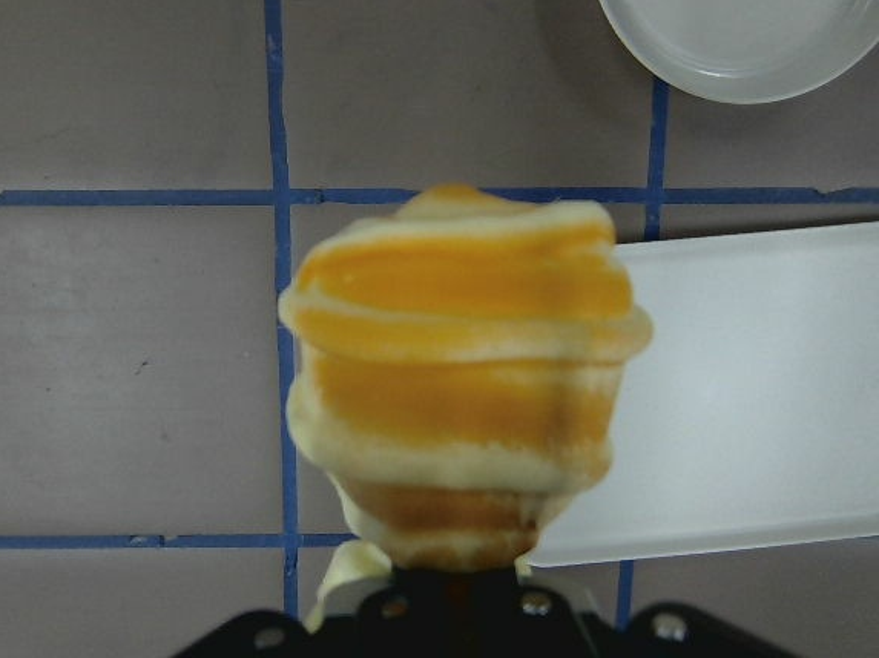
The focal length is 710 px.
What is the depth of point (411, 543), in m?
0.116
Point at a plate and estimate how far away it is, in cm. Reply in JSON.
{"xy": [744, 431], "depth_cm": 48.4}
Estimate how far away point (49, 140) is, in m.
0.440
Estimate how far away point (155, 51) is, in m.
0.432
